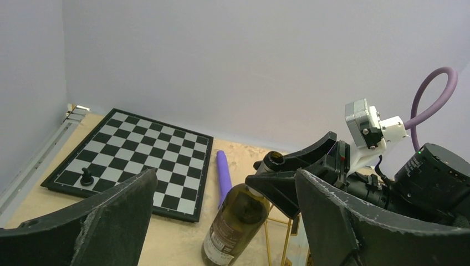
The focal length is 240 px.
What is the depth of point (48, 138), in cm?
60.1
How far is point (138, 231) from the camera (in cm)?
11.8
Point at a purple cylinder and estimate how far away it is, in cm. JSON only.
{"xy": [222, 164], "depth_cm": 66.4}
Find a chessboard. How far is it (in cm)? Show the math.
Pixel: (132, 144)
Edge pixels: (76, 148), (206, 178)
Size in the image = sqrt((206 - 76)**2 + (178 - 148)**2) = 133 px
Actual size ~ 31.4 cm
Distance = focal length * actual size / size in the image = 240 * 31.4 / 133 = 56.7 cm
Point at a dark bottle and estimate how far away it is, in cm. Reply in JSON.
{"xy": [240, 218], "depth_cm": 36.9}
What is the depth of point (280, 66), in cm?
71.2
